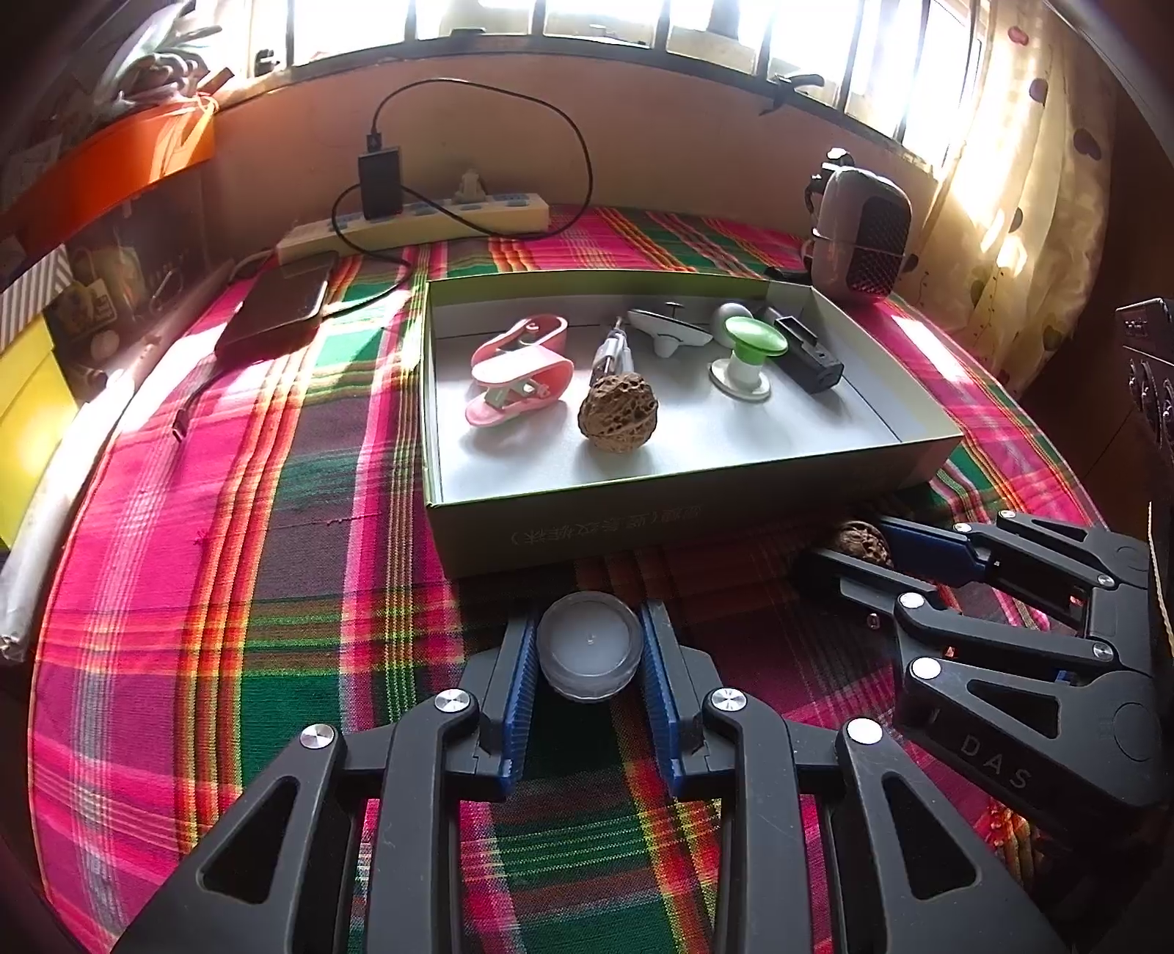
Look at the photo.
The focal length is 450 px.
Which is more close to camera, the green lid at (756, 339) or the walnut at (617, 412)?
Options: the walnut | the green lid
the walnut
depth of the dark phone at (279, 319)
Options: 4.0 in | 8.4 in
8.4 in
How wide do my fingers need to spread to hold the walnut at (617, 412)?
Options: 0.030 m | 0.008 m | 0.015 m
0.030 m
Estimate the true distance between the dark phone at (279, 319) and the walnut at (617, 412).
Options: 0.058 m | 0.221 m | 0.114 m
0.221 m
